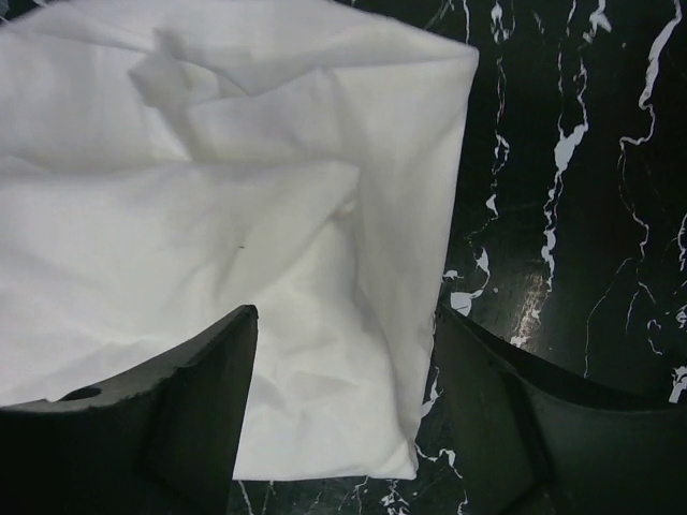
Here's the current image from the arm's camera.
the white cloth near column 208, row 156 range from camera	21 cm.
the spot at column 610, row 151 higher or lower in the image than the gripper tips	Higher.
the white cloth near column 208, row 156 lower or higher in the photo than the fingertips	Higher.
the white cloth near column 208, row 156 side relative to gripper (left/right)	Left.
